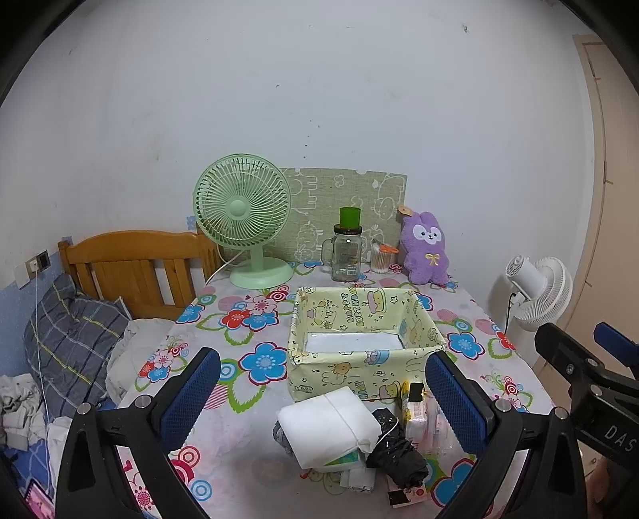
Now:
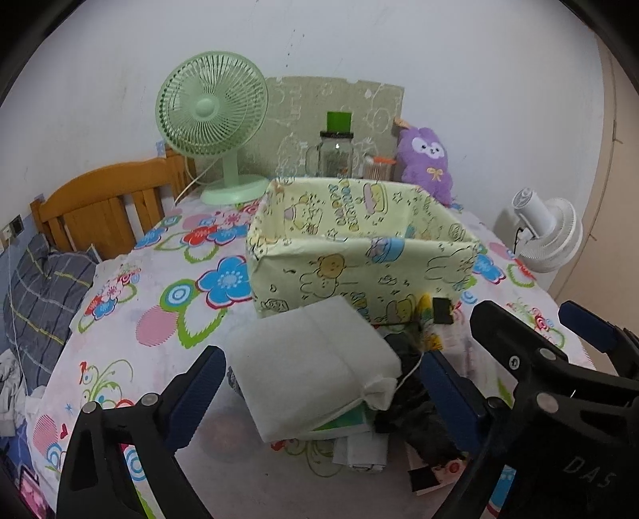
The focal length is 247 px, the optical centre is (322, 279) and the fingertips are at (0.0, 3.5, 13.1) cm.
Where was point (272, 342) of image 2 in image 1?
[307, 416]
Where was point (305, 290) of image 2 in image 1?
[325, 380]
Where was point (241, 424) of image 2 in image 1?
[280, 463]
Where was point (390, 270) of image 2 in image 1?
[380, 368]
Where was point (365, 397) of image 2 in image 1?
[359, 446]
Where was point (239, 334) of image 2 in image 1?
[287, 411]
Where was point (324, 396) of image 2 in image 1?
[336, 445]
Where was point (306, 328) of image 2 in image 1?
[327, 407]
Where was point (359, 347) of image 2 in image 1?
[357, 419]
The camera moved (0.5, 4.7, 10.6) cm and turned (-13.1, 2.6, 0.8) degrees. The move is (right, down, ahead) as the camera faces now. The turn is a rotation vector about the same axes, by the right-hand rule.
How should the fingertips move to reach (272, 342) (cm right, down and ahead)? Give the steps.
Match in image 1: (307, 416)
Lens distortion: large, but it has little effect on this depth
Without the rotation = (307, 416) rotated by (13.1, -2.6, -0.8) degrees = (299, 350)
Parallax in x = 299 - 272 = 27 px
Pixels from centre = 299 - 322 = -23 px
Depth = (focal length · move right - pixels from centre · move ahead) / parallax = (247 · 0.5 - (-23) · 10.6) / 27 = (123.5 - (-243.8)) / 27 = 367.3 / 27 = 13.6 cm
Right of the camera = (x - centre x) · depth / focal length = (272 - 322) · 13.6 / 247 = -2.8 cm
Down from the camera = (y - centre y) · depth / focal length = (342 - 279) · 13.6 / 247 = 3.5 cm
From the fingertips = (right, down, depth) - fingertips = (-2.8, 3.5, 13.6) - (0.0, 3.5, 13.1) = (-2.8, 0.0, 0.5) cm
Is that point where the fingertips would close? maybe
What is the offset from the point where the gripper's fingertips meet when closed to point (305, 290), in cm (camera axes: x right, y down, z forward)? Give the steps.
Match in image 1: (325, 380)
Lens distortion: too large to triangulate
Depth by eye ≈ 19.3 cm
Right of the camera = (x - centre x) · depth / focal length = (305 - 322) · 19.3 / 247 = -1.3 cm
Down from the camera = (y - centre y) · depth / focal length = (290 - 279) · 19.3 / 247 = 0.9 cm
From the fingertips = (right, down, depth) - fingertips = (-1.3, 0.9, 19.3) - (0.0, 3.5, 13.1) = (-1.3, -2.6, 6.2) cm
Is that point where the fingertips would close? no
